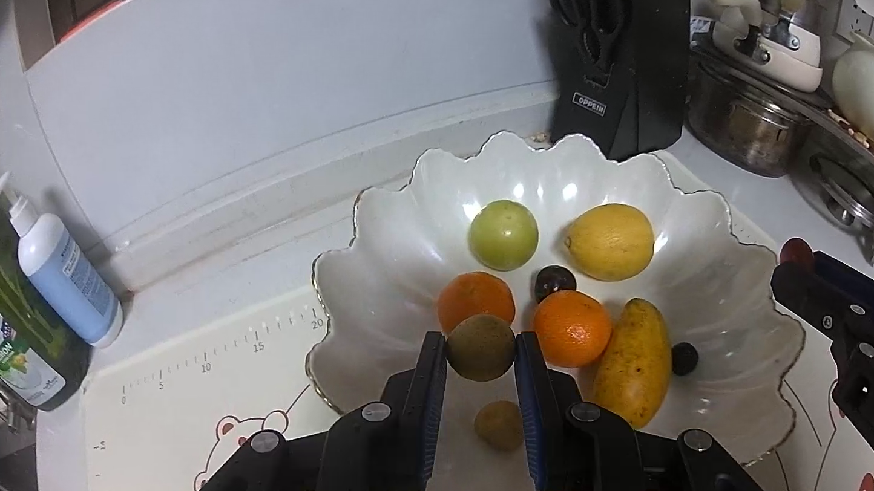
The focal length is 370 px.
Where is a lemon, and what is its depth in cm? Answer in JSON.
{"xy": [610, 242], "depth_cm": 23.2}
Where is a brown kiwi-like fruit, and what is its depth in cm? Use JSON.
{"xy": [482, 346], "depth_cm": 11.5}
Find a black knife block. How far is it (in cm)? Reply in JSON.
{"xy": [624, 80], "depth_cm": 30.8}
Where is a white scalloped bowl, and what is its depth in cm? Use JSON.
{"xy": [376, 261], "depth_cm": 23.0}
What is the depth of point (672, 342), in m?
0.226
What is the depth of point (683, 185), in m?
0.368
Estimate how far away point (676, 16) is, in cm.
27.4
